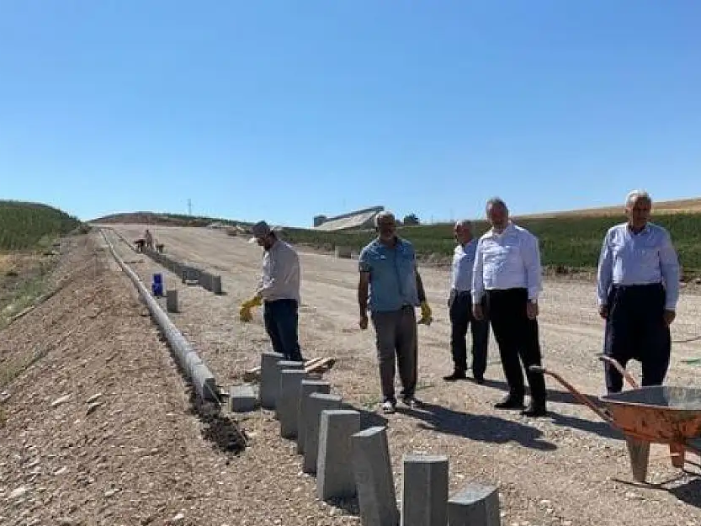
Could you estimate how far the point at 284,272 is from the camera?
8508 mm

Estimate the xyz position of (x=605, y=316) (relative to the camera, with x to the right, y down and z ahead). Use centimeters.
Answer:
(212, 45, 696)

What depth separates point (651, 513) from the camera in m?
4.94

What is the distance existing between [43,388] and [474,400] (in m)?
7.73

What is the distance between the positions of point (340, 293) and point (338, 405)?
17255 mm

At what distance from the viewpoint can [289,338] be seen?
8695 mm

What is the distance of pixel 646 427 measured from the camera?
5.19m

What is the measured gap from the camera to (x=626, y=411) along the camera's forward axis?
529 cm

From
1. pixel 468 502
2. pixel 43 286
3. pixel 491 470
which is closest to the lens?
pixel 468 502

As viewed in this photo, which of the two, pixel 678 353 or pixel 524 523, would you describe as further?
pixel 678 353

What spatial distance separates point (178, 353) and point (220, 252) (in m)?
35.6

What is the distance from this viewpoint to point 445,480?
423cm

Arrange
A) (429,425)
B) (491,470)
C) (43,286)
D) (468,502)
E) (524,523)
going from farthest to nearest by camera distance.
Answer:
(43,286)
(429,425)
(491,470)
(524,523)
(468,502)

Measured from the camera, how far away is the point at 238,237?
6232 cm

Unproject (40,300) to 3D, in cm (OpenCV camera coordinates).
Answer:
(-1005, 120, 2743)

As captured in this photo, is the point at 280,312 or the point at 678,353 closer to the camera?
the point at 280,312

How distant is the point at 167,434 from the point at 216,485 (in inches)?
68.8

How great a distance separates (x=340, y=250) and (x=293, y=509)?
119 ft

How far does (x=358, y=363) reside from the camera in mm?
11242

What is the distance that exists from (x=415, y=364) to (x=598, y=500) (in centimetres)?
311

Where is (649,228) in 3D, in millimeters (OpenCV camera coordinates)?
(2361, -273, 6622)

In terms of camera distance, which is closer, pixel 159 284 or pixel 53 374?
pixel 53 374

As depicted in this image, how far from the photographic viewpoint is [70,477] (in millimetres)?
7839
